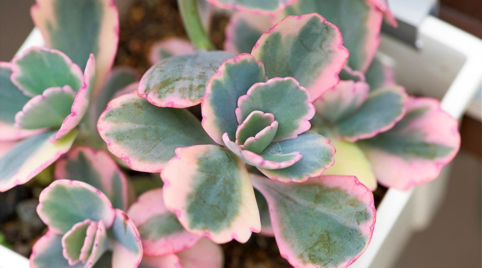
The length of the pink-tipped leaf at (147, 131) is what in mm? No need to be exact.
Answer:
47 millimetres
